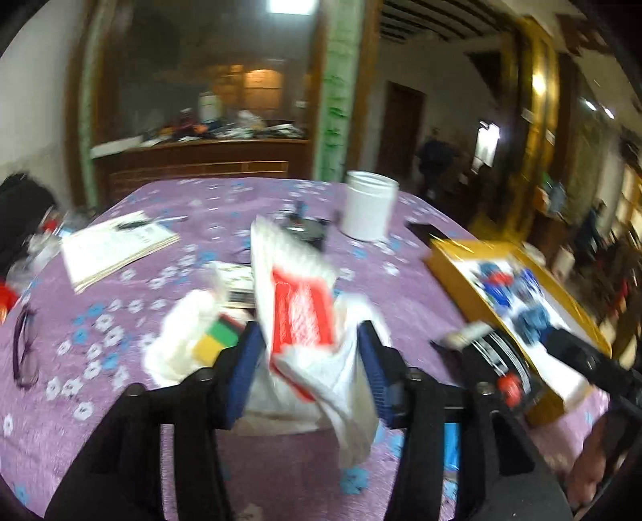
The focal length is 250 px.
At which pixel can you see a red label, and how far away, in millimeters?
[305,316], 120 millimeters

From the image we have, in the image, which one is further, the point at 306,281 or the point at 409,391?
the point at 306,281

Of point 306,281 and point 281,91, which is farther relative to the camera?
point 281,91

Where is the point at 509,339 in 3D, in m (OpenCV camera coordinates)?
(0.187, 0.071, 0.164)

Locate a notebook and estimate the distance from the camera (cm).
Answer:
(116, 244), 30.8 cm

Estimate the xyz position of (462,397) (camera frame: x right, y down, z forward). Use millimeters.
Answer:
(53, 46, 63)

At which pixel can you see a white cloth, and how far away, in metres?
(345, 385), 0.100 metres

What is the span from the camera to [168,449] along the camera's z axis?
110mm

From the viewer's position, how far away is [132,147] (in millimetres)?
936

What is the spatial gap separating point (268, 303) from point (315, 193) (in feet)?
1.725

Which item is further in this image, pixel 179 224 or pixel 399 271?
pixel 179 224

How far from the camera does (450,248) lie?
353mm

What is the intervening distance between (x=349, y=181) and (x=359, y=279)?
172mm

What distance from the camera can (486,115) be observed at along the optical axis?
3.250 meters

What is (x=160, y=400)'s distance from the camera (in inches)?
2.46

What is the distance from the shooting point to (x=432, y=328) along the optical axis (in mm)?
242

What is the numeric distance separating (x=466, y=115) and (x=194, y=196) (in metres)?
5.382

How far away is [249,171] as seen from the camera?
1.118 meters

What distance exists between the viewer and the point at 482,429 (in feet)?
0.149

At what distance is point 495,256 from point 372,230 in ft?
0.829
